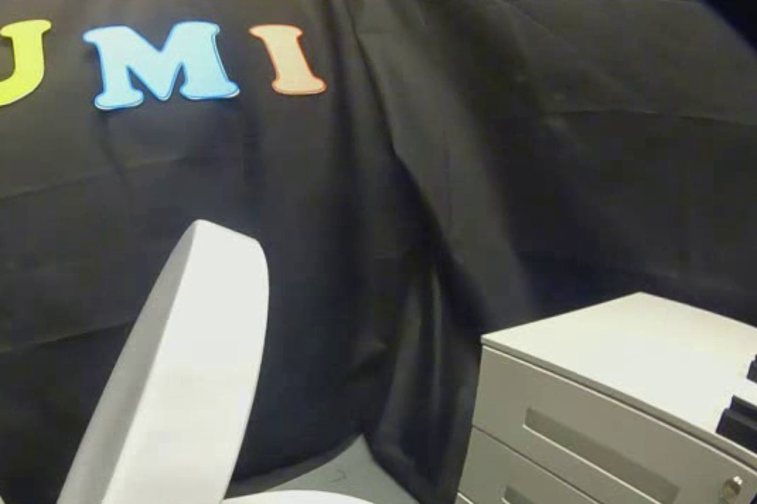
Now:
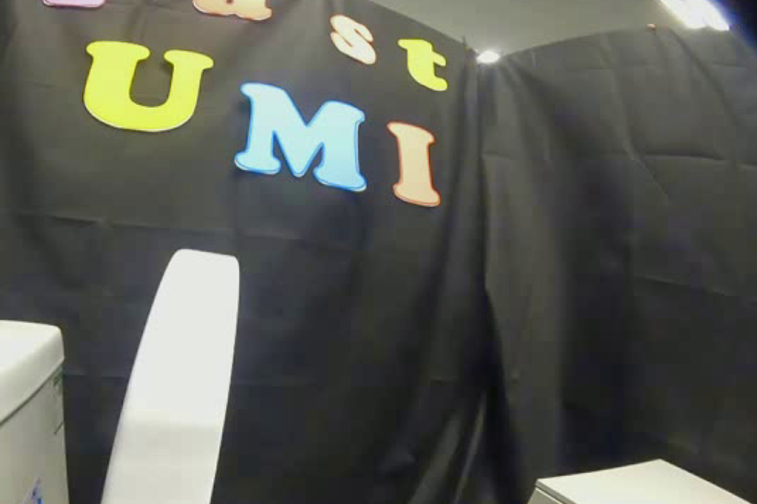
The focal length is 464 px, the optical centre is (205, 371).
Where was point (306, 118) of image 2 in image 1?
[158, 45]
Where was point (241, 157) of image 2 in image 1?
[101, 99]
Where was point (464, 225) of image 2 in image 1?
[361, 104]
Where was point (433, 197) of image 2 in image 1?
[317, 84]
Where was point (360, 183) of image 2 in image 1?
[231, 88]
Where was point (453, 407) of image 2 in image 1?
[406, 282]
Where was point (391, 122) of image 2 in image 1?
[251, 27]
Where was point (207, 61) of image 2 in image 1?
[44, 24]
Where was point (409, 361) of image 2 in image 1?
[344, 251]
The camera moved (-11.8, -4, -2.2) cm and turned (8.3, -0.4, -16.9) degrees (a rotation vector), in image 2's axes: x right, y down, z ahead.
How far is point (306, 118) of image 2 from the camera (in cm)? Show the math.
In image 1: (158, 45)
Lens distortion: too large to triangulate
Depth by eye ≈ 100.3 cm
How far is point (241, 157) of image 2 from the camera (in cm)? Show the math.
In image 1: (101, 99)
Lens distortion: too large to triangulate
Depth by eye ≈ 96.9 cm
